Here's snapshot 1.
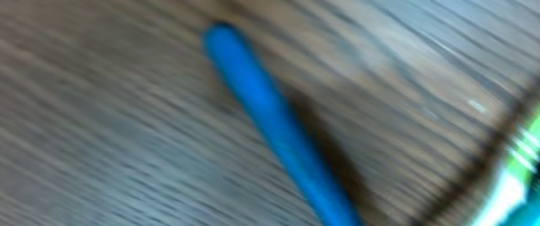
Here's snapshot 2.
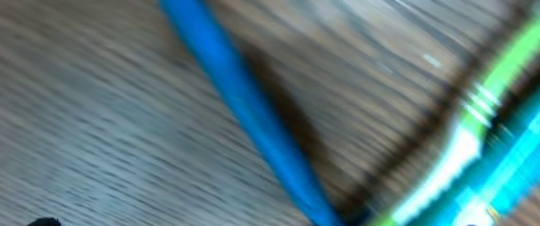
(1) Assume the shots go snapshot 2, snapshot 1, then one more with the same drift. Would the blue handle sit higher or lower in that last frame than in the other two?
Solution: lower
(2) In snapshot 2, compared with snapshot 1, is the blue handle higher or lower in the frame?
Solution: higher
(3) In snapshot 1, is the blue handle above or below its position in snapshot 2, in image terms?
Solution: below
